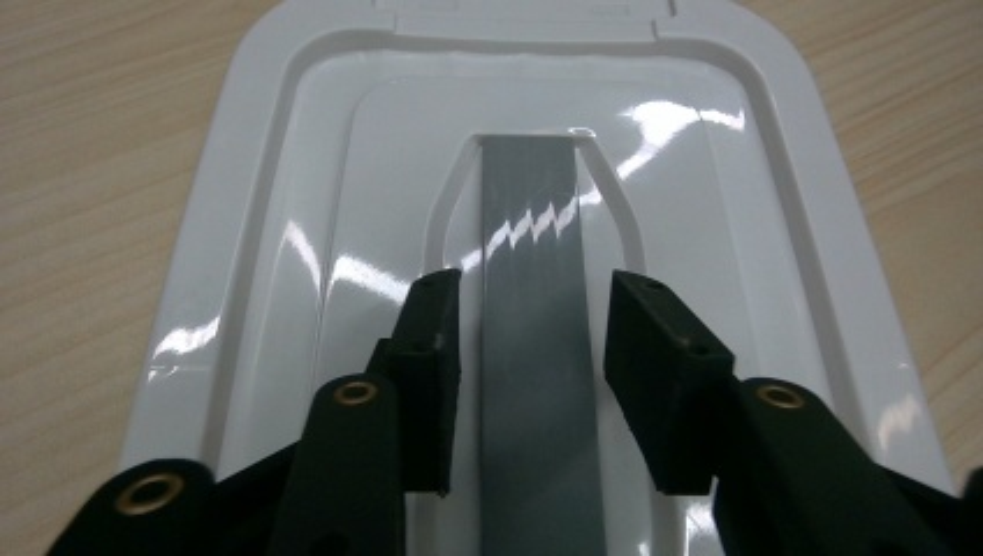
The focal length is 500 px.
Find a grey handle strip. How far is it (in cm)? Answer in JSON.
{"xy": [541, 466], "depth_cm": 9.3}
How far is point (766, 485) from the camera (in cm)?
5.5
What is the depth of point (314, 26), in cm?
16.2
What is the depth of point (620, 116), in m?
0.151
